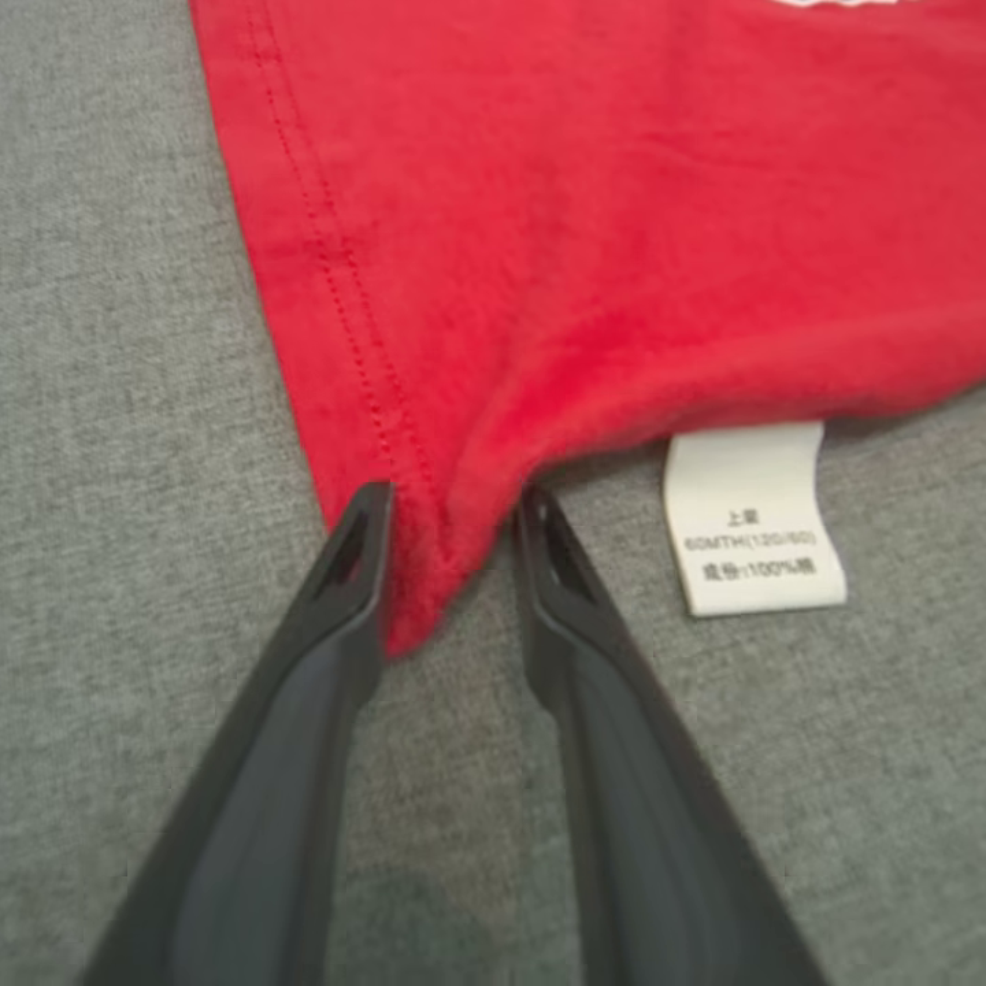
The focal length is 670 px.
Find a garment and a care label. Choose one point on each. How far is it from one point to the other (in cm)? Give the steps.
Garment: pixel (631, 221), depth ≈ 12.5 cm
Care label: pixel (759, 563), depth ≈ 10.0 cm
Gap across the image ≈ 6.2 cm
Depth gap = 12.5 - 10.0 = 2.5 cm
Distance = √(gap across the image² + depth gap²) = √(6.2² + 2.5²) = 6.7 cm
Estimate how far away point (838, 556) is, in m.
0.103
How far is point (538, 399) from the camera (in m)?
0.108
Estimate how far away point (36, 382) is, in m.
0.108
